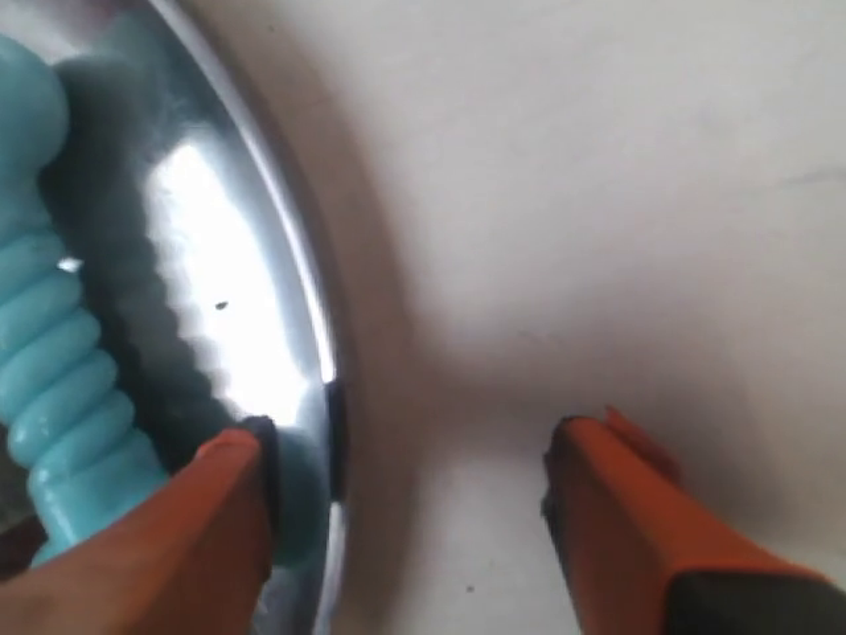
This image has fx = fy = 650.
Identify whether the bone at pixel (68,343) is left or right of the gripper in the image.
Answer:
left
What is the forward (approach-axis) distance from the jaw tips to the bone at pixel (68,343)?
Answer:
2.7 cm
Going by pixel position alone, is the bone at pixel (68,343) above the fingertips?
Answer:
yes
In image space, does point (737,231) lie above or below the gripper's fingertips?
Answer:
above
